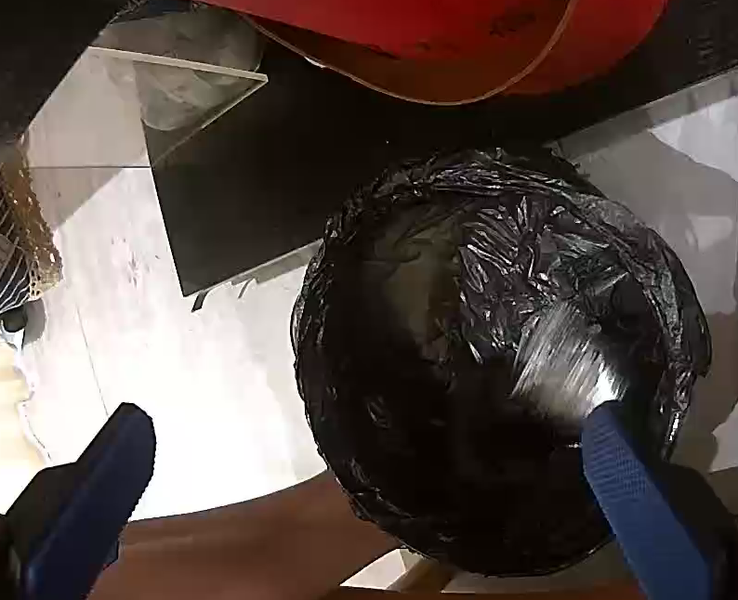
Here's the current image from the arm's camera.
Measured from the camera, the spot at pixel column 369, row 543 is 38.3 cm away.
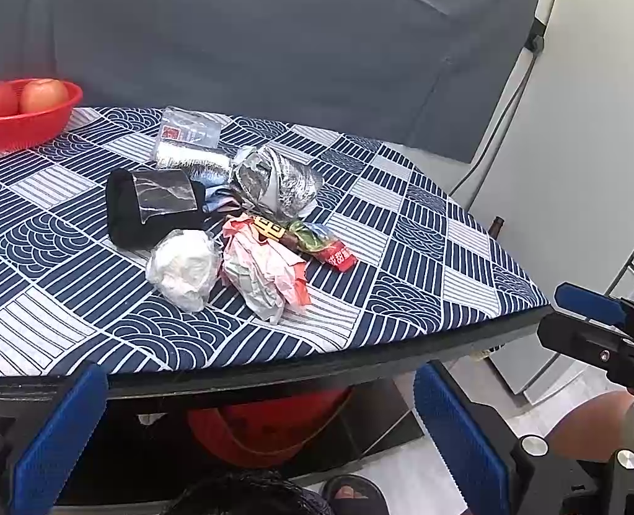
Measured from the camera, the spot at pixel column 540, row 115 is 79.8 cm away.
